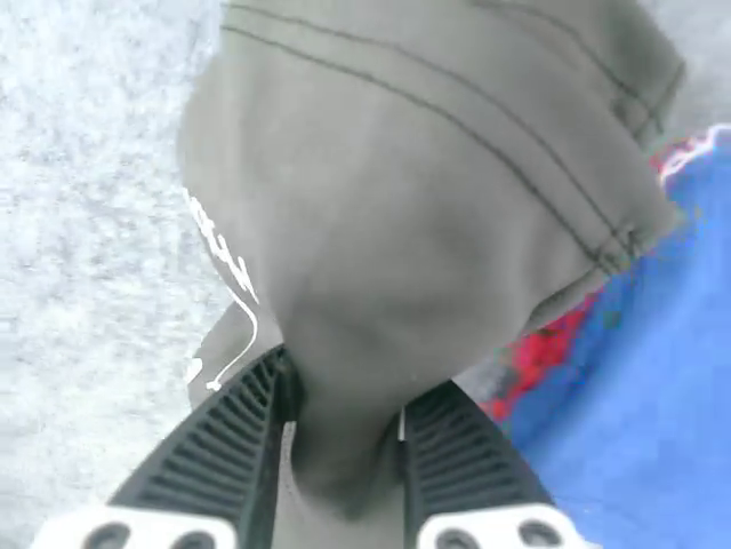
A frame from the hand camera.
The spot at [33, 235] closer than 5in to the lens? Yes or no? no
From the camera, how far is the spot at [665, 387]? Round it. 8in
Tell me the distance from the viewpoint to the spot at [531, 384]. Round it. 9in
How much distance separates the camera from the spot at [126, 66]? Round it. 9in
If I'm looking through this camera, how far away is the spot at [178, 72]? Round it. 9in
